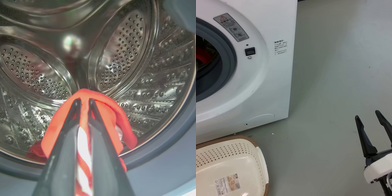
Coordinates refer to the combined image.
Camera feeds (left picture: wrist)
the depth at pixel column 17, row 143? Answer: around 9.7 in
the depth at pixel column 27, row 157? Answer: around 9.4 in
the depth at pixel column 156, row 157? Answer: around 9.3 in
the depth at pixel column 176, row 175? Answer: around 7.8 in
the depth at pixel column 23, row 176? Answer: around 8.4 in
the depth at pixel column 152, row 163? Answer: around 9.3 in
